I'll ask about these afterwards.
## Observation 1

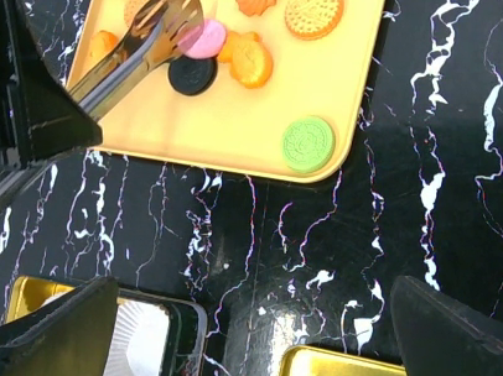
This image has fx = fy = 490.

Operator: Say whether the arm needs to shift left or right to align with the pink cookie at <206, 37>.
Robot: left
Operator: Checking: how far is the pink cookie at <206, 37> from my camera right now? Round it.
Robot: 17 in
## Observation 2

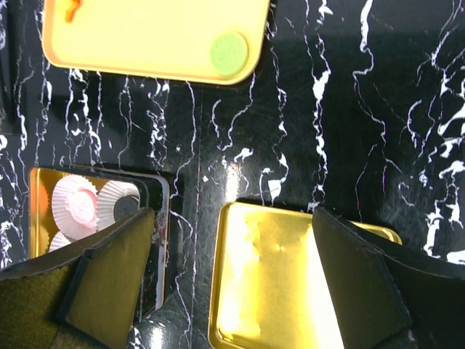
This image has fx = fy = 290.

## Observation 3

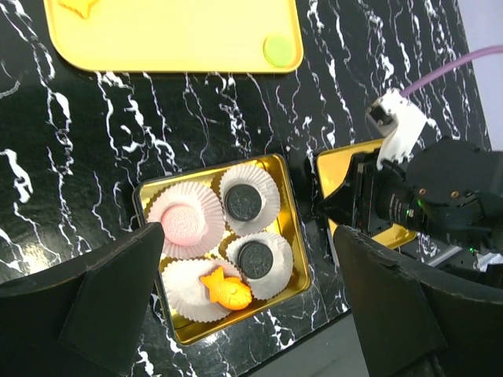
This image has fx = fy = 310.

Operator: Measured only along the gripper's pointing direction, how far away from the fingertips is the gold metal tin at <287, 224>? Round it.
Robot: 5 in
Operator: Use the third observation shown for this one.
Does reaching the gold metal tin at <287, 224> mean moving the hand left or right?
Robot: right
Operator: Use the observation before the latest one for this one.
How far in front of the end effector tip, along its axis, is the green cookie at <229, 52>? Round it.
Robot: 8 in
